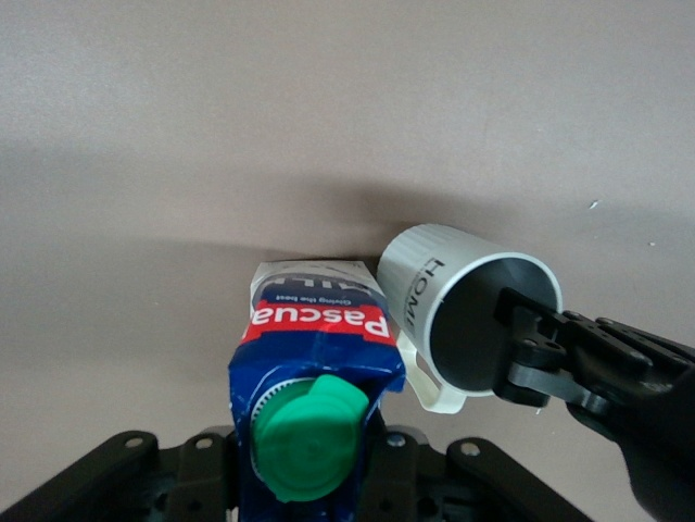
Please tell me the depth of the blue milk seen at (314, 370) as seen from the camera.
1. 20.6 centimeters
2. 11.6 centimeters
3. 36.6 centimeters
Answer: 2
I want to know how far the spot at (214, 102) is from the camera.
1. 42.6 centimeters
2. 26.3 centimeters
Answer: 2
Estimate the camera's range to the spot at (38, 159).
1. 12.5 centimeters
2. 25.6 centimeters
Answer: 2
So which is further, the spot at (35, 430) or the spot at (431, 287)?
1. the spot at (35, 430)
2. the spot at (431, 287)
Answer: 1
